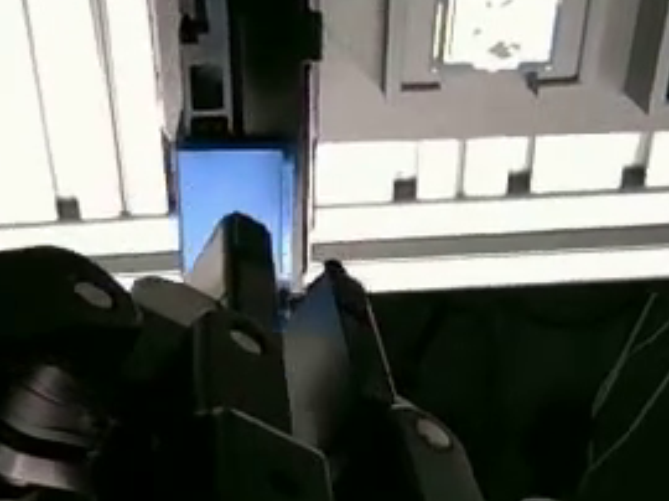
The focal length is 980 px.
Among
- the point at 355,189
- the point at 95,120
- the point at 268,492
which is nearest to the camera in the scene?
the point at 268,492

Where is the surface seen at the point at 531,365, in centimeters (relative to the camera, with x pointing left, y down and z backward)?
(-27.6, 16.6, -142.5)

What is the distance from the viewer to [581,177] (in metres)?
0.361

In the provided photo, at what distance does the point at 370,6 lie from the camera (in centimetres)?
31.5

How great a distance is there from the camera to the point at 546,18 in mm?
313

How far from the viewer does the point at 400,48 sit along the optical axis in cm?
31.4

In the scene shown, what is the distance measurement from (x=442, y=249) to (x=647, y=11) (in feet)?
0.339

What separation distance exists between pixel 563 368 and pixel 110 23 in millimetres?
1208

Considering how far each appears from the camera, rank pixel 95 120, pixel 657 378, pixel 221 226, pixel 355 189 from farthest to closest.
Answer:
pixel 657 378
pixel 355 189
pixel 95 120
pixel 221 226

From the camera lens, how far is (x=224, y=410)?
9.8cm

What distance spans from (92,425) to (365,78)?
0.235 m

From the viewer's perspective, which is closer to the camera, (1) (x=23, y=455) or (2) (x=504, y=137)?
(1) (x=23, y=455)

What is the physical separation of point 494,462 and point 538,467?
0.070m

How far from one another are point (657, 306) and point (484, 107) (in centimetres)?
114.9

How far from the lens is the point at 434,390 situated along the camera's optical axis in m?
1.422

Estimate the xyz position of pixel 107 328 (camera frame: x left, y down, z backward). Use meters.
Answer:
(0.025, 0.009, -0.107)

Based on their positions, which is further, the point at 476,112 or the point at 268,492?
the point at 476,112

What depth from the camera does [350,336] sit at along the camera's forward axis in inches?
5.65

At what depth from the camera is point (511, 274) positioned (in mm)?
374

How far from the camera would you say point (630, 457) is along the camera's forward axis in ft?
5.001

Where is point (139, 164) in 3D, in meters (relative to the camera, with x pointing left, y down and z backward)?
(0.068, -0.030, -0.341)

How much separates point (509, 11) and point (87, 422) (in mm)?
236

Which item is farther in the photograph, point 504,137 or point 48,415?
point 504,137
